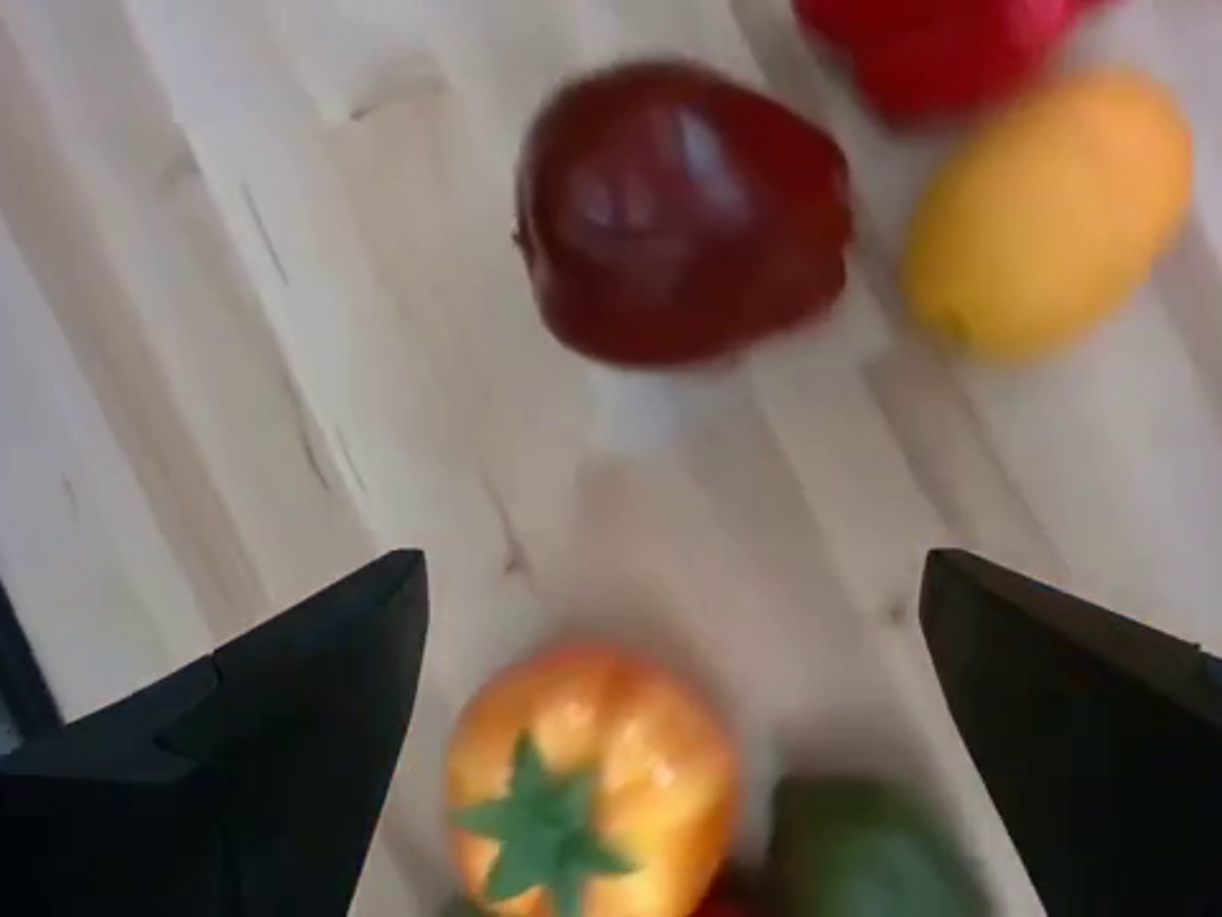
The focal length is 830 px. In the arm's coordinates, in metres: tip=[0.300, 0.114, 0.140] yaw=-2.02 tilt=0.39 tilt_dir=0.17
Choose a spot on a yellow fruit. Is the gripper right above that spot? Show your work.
Yellow fruit: at (1055, 205)
Going straight down, the gripper lands at: (766, 491)
Error right in the image ≈ 0.066 m
Error up in the image ≈ 0.071 m
Image right, in the arm's axes = (cos(yaw), sin(yaw)) = (cos(-2.02), sin(-2.02)) = (-0.434, -0.901)
Image up, in the arm's axes = (-sin(yaw), cos(yaw)) = (0.901, -0.434)
Move = error right * image right + error up * image up = 0.066 * (-0.434, -0.901) + 0.071 * (0.901, -0.434) = (0.035, -0.090) m
Goal = tip + move = (0.300, 0.114) + (0.035, -0.090) = (0.335, 0.024) m
Length of the move = sqrt(0.035^2 + (-0.090)^2) = 0.097 m
Lined up (within 0.02 m)? 0.097 >= 0.02, so no
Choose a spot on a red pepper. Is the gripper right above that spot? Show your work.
Red pepper: at (945, 54)
Going straight down, the gripper lands at: (766, 491)
Error right in the image ≈ 0.043 m
Error up in the image ≈ 0.107 m
Image right, in the arm's axes = (cos(yaw), sin(yaw)) = (cos(-2.02), sin(-2.02)) = (-0.434, -0.901)
Image up, in the arm's axes = (-sin(yaw), cos(yaw)) = (0.901, -0.434)
Move = error right * image right + error up * image up = 0.043 * (-0.434, -0.901) + 0.107 * (0.901, -0.434) = (0.078, -0.085) m
Goal = tip + move = (0.300, 0.114) + (0.078, -0.085) = (0.378, 0.029) m
Length of the move = sqrt(0.078^2 + (-0.085)^2) = 0.115 m
Lined up (within 0.02 m)? 0.115 >= 0.02, so no
